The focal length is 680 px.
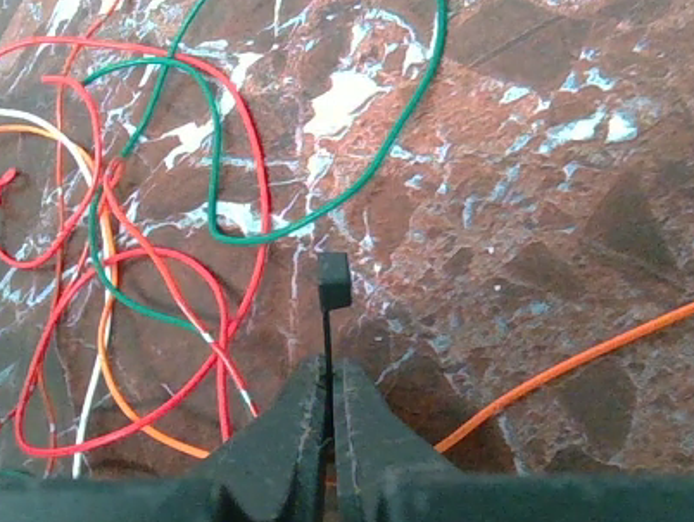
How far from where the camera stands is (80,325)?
0.662ft

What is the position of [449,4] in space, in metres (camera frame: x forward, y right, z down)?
(0.168, 0.025, -0.063)

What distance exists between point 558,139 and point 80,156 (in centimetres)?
15.4

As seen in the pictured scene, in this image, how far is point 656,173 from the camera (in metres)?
0.133

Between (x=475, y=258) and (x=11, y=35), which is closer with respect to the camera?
(x=475, y=258)

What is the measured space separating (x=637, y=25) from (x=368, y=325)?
85mm

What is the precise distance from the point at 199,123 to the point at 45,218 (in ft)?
0.220

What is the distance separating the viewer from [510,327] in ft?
0.453

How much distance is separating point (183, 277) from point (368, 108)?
6.8 cm

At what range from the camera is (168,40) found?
21.8cm

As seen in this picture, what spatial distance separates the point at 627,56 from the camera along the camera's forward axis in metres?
0.142

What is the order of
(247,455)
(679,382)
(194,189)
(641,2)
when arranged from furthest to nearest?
(194,189) > (641,2) > (679,382) > (247,455)

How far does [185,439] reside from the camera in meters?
0.170

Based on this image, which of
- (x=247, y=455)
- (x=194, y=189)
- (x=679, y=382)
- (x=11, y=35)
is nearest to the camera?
(x=247, y=455)

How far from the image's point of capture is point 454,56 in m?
0.163

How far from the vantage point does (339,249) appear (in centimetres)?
16.4

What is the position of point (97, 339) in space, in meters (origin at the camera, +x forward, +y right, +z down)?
(0.196, -0.073, 0.023)

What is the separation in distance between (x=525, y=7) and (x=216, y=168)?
9.0 cm

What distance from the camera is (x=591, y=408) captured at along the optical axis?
0.126 meters

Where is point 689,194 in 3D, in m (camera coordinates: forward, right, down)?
(0.129, 0.065, -0.012)

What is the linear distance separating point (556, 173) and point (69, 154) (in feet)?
0.531

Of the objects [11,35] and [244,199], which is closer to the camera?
[244,199]

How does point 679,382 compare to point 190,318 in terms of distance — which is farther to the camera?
point 190,318
